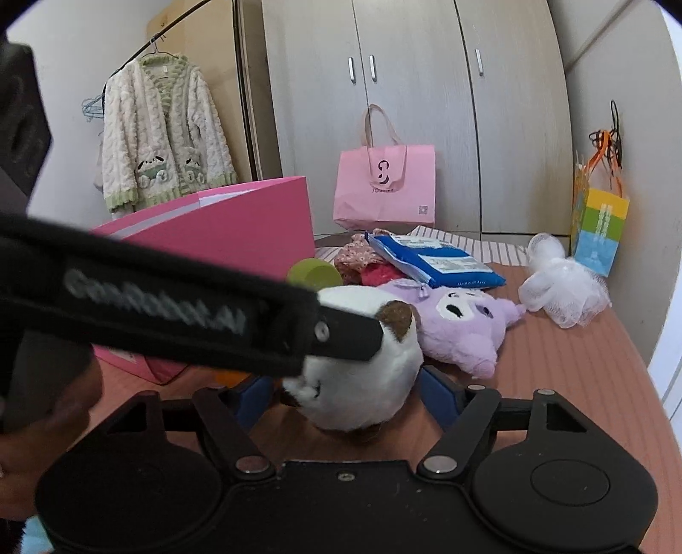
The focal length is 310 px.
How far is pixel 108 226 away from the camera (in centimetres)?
30.8

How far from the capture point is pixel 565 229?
90.1cm

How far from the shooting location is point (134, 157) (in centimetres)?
85.1

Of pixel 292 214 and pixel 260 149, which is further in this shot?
pixel 260 149

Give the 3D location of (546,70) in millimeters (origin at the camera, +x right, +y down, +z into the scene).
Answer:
(663, -760, 673)

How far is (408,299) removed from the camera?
21.3 cm

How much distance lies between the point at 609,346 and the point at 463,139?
912 mm

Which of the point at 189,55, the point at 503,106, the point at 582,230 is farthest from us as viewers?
the point at 189,55

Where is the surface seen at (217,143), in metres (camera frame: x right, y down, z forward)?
(-0.511, -0.636, 1.096)

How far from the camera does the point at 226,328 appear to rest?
0.206ft

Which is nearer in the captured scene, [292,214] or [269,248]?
[269,248]

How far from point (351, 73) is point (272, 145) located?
1.704 ft

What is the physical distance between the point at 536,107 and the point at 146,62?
140.6 centimetres

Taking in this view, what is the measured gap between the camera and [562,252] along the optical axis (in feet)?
0.766

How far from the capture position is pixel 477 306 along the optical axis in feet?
0.635

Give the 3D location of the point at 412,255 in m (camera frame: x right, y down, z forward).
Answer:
(0.056, -0.038, 0.258)

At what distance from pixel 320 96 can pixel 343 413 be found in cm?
111.2

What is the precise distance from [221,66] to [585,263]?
152.5 cm

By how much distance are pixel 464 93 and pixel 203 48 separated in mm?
1172

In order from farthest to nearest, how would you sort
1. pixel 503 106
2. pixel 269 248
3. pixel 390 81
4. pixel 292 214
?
1. pixel 390 81
2. pixel 503 106
3. pixel 292 214
4. pixel 269 248

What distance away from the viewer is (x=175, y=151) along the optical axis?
3.241 feet

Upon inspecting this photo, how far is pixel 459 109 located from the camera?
2.760 ft

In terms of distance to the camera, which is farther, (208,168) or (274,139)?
(274,139)
